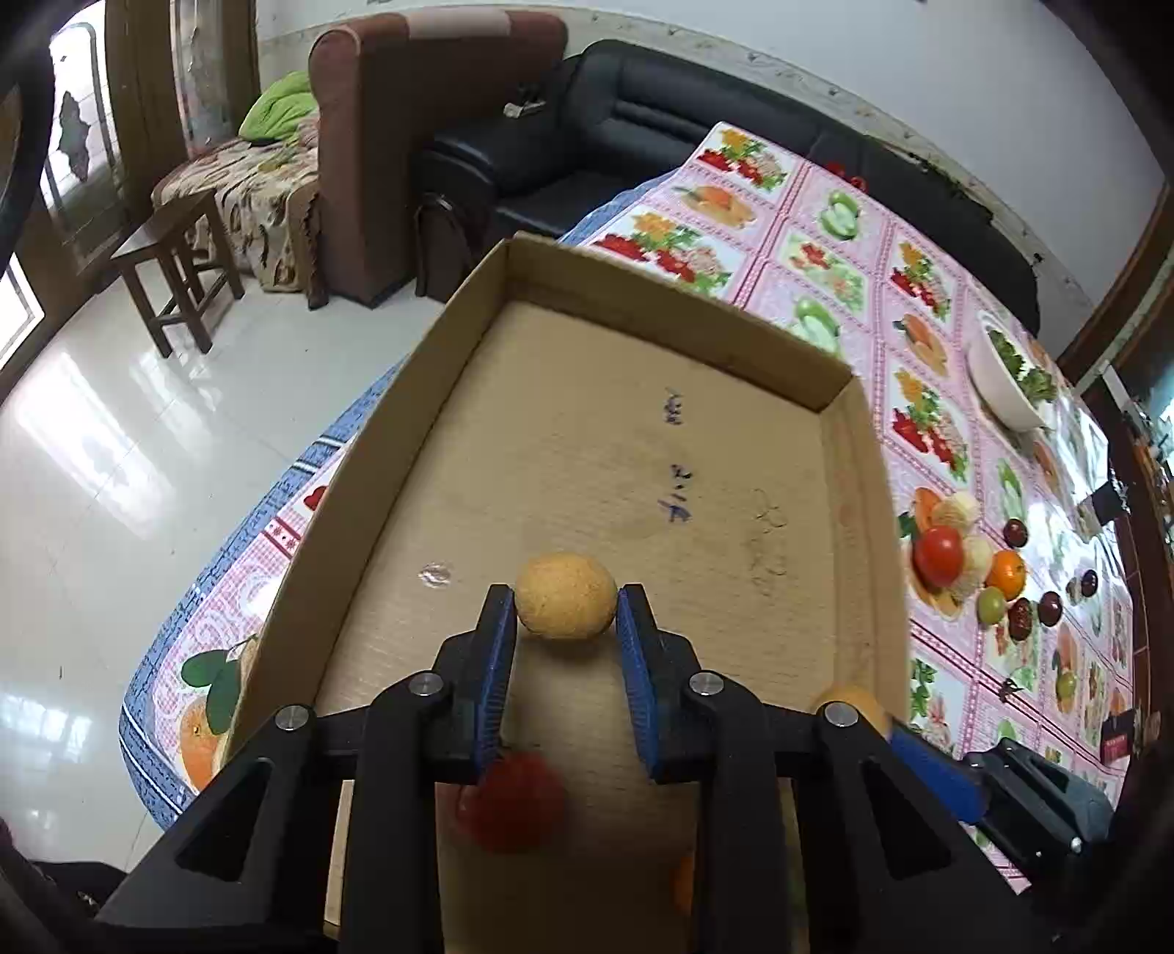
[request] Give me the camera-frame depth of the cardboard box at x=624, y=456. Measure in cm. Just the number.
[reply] 19.0
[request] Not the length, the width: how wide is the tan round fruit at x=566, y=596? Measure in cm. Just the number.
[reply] 2.7
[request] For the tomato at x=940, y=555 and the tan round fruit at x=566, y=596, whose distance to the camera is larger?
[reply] tomato
